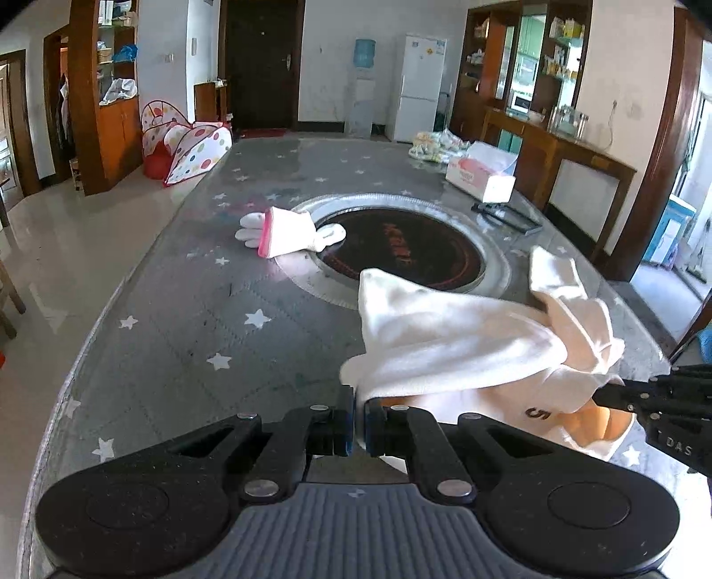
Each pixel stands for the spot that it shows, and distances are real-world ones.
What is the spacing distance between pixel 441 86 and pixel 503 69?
83.4 centimetres

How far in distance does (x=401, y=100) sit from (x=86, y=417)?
400.8cm

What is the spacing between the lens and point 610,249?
5.621 ft

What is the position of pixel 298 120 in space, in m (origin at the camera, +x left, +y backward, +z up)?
(0.761, -3.664, 2.440)

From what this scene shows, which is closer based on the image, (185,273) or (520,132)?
(185,273)

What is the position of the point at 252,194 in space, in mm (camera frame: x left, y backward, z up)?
(179, -513, 198)

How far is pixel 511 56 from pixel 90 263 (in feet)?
14.563

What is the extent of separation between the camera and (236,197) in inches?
19.79

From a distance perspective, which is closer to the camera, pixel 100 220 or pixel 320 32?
pixel 100 220

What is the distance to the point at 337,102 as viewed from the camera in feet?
11.583

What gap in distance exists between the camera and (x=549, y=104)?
2.152 meters

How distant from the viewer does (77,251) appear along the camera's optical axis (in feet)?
5.030

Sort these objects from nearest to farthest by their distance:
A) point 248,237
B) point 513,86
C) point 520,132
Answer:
1. point 248,237
2. point 520,132
3. point 513,86

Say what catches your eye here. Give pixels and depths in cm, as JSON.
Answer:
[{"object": "counter", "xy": [187, 321], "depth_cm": 28.6}, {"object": "small pink-and-white garment", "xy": [289, 230], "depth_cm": 36.4}]

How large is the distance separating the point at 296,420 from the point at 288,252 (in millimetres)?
314

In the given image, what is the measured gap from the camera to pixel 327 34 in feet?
9.585

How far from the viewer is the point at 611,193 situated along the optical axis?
161.8 cm

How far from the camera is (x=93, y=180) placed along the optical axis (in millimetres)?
2121
